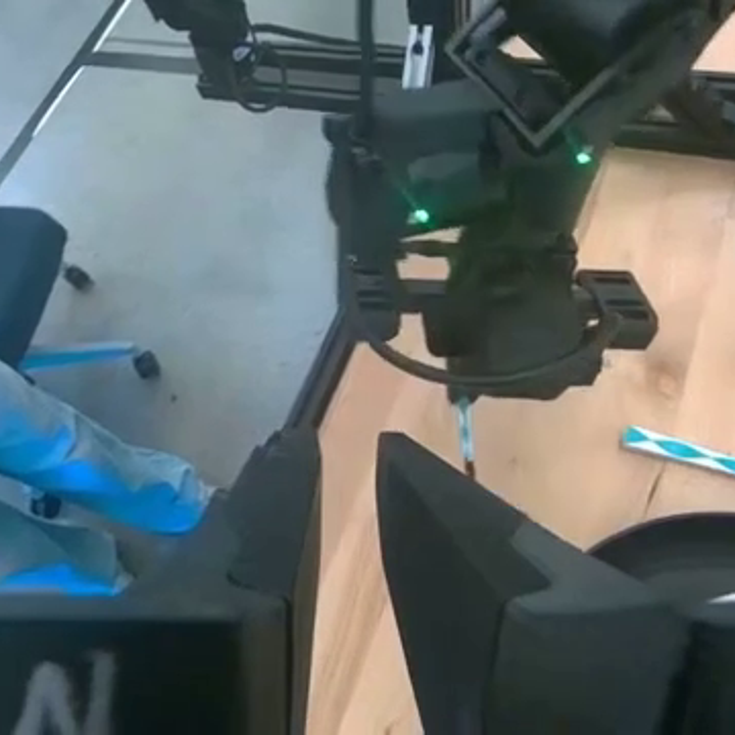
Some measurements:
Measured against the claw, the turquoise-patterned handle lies right.
